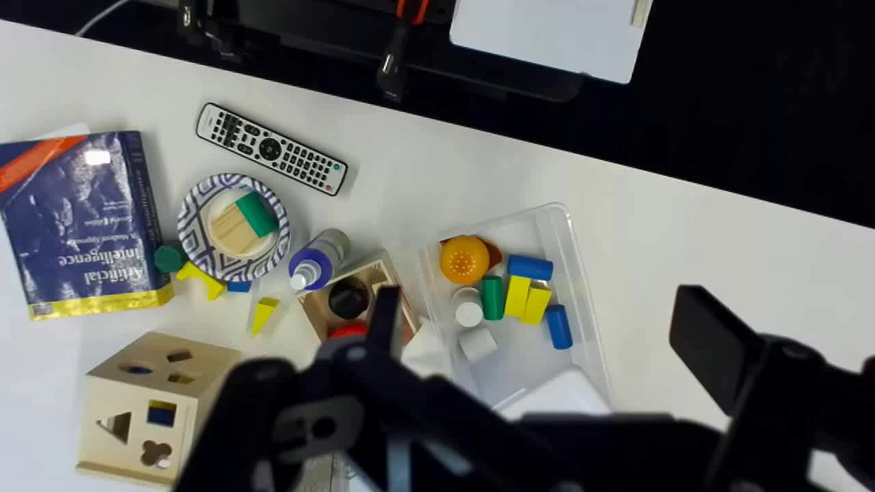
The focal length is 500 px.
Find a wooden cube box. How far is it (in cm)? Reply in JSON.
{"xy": [129, 396], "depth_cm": 63.0}
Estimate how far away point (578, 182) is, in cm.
72.0
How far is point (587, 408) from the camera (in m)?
0.639
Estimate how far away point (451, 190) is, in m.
0.719
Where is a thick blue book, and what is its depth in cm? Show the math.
Position in the image: (79, 219)
Edges: (73, 136), (94, 313)
Apparent span = √((94 − 73)² + (313 − 136)²) = 178 px
Physical span ≈ 24.0 cm
Depth = focal length × physical span / apparent span = 500 × 24.0 / 178 = 67.4 cm
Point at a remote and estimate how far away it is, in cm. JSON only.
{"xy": [271, 149], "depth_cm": 68.2}
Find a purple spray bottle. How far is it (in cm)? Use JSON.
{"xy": [320, 258], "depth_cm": 60.0}
